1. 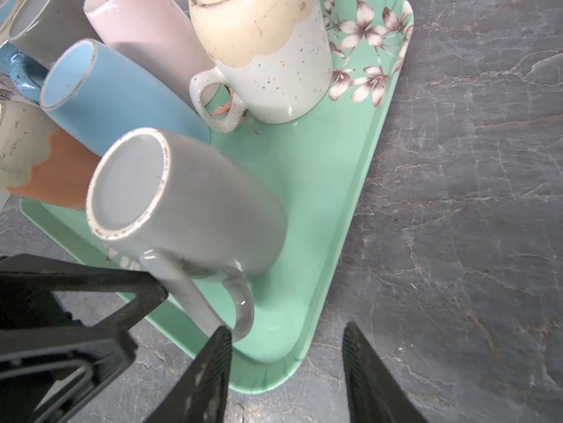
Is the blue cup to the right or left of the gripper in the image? left
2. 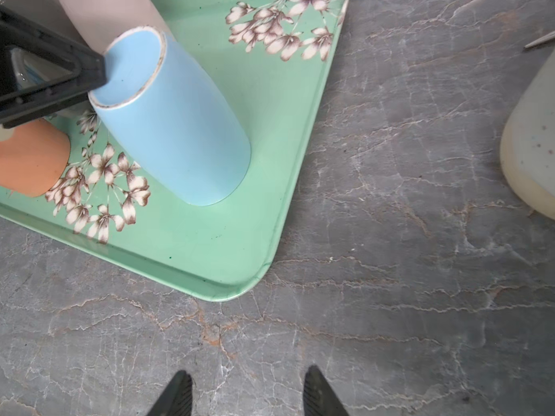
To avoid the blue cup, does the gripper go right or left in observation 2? right
